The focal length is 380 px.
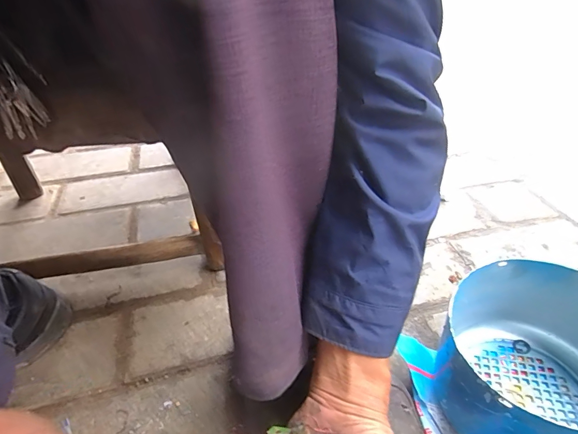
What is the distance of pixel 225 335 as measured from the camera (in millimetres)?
492

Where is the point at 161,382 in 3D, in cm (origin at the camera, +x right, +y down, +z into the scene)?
(-14.5, 19.3, 44.6)

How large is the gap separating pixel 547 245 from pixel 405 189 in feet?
1.59

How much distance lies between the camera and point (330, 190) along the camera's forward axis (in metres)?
0.28

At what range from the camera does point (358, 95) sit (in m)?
0.24

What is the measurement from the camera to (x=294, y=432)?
9.51 inches

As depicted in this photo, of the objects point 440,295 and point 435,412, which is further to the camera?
point 440,295

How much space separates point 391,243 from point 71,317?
0.46 meters

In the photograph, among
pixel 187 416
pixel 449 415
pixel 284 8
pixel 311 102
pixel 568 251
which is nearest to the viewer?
pixel 284 8

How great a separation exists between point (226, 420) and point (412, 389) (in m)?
0.20

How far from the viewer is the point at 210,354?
18.51 inches

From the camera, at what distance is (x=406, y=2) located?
0.698 feet

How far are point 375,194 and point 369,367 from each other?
0.422 ft

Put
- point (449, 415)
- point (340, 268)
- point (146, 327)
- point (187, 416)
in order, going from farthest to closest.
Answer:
1. point (146, 327)
2. point (187, 416)
3. point (449, 415)
4. point (340, 268)

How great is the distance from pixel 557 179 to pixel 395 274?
1.33m

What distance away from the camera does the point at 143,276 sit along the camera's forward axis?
0.59 metres

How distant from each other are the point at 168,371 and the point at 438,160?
0.38 m

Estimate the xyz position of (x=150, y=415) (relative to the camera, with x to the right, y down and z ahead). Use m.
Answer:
(-0.147, 0.214, 0.415)

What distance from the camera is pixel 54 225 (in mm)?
726

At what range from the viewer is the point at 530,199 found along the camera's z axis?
70.6cm

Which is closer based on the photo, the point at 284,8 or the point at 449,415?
the point at 284,8

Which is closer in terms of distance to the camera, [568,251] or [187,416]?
[187,416]

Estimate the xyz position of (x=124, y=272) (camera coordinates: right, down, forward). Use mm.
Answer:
(-240, 85, 596)
